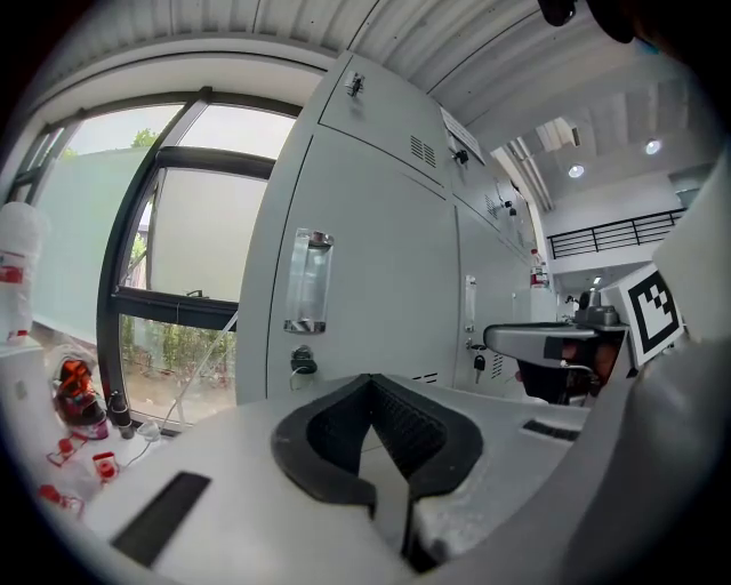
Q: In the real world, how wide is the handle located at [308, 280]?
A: about 4 centimeters
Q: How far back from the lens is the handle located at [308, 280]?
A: about 17 centimeters
